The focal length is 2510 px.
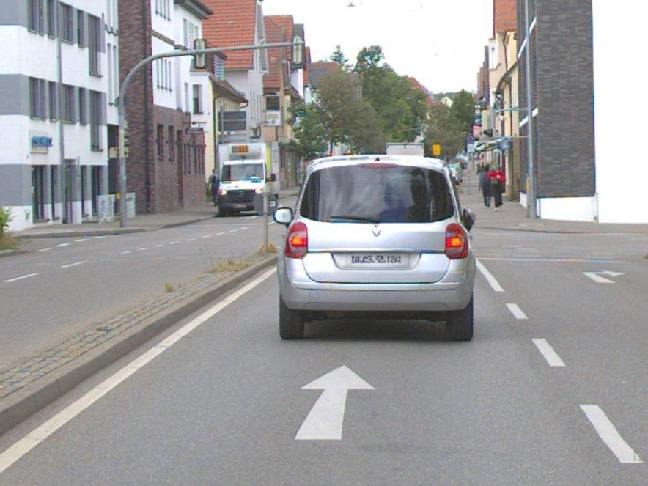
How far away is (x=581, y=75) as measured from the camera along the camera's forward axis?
78.0 meters

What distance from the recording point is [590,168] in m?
78.1

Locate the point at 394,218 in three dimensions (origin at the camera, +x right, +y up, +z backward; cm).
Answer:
(57, 20, -2040)

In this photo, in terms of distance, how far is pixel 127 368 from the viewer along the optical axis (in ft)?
60.4

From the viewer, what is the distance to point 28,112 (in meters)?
77.9

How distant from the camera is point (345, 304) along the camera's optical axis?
20316 millimetres

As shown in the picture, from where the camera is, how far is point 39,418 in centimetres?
1440

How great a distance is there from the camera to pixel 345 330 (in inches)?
816

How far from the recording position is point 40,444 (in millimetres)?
13758

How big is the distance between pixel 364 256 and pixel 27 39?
58716mm

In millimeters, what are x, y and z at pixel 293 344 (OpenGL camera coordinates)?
(-270, -891, -22361)

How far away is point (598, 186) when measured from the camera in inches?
3075

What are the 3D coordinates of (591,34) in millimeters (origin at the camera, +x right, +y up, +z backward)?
(8329, 6470, -78000)
